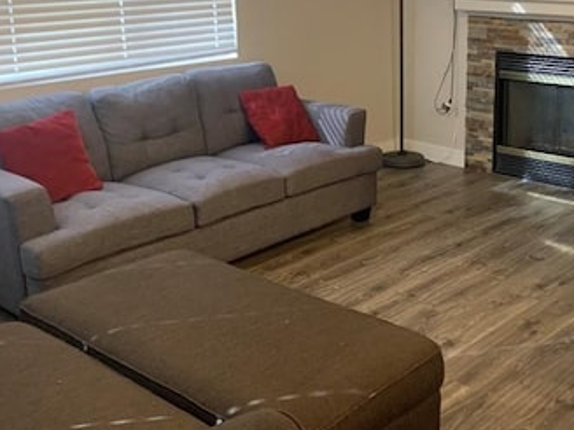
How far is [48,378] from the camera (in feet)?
7.02

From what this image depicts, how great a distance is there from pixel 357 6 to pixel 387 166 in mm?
1120

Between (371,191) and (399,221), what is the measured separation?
26cm

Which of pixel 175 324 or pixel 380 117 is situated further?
pixel 380 117

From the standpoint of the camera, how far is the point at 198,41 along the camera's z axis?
4.68 meters

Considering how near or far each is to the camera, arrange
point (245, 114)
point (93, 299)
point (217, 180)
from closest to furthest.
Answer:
point (93, 299) → point (217, 180) → point (245, 114)

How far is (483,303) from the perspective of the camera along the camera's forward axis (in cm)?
353

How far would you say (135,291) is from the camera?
8.48 ft

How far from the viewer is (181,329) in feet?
7.64

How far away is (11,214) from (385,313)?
1.54m

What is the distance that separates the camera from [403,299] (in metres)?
3.61

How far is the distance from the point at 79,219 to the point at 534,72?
3.05 m

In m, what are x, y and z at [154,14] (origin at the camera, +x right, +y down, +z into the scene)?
(-0.71, -1.09, 4.46)

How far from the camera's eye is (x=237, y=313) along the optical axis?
2.40 m

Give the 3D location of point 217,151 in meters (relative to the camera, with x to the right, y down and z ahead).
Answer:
(-0.37, -0.35, 4.46)

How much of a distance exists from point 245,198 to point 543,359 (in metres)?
1.53

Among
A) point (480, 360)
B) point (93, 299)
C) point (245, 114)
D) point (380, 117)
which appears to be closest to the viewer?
point (93, 299)

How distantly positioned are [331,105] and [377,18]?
1.29 metres

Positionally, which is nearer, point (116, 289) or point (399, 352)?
point (399, 352)

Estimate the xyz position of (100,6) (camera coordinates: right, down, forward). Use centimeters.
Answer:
(-95, -107, 423)

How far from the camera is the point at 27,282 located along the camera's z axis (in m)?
3.30

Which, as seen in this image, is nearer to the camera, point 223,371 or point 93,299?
point 223,371

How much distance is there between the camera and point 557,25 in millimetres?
4811
